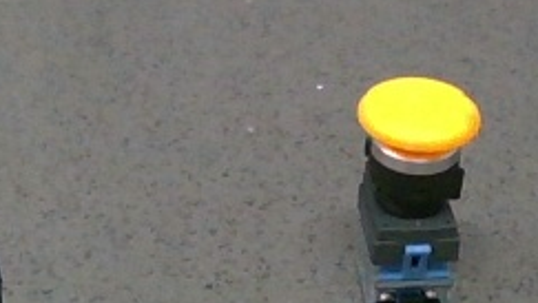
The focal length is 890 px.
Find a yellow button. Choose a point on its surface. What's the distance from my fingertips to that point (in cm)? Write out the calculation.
Where the fingertips would meet: pixel (344, 258), depth ≈ 10.2 cm
Yellow button: pixel (417, 116), depth ≈ 27.8 cm
Forward = object depth - fingertip depth = 27.8 - 10.2 = 17.6 cm
Right of the fingertips ≈ 3.8 cm
Down from the fingertips ≈ -0.8 cm
Straight-line distance = √(forward² + right² + down²) = √(17.6² + 3.8² + (-0.8)²) = 18.0 cm
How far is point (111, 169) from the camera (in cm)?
37.6
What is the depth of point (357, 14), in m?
0.508
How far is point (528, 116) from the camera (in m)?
0.416
